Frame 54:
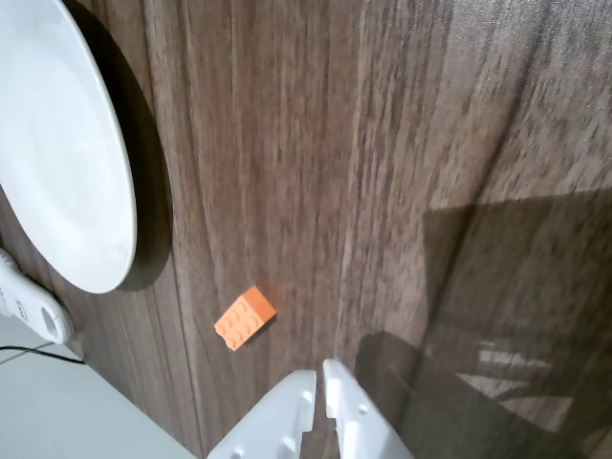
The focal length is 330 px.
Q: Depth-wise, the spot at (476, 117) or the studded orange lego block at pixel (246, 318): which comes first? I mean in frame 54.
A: The spot at (476, 117).
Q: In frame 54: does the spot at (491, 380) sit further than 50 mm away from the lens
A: Yes.
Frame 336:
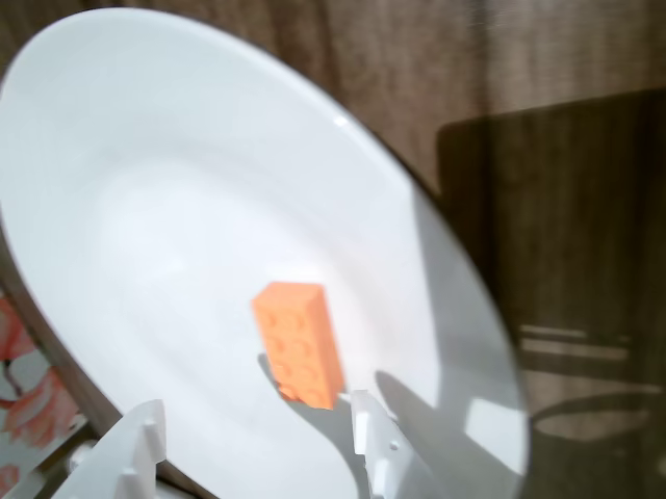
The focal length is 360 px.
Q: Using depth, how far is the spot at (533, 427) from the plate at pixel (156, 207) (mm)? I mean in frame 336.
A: 118 mm.
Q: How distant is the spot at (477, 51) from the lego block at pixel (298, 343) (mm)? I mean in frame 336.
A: 72 mm.
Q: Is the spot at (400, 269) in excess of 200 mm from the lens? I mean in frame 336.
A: No.
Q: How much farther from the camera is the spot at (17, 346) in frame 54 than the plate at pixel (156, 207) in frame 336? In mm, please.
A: 207 mm.
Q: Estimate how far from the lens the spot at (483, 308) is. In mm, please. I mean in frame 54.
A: 94 mm.
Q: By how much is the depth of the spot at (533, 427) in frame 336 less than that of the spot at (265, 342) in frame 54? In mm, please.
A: 68 mm.
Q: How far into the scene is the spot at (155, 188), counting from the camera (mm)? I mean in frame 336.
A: 106 mm.
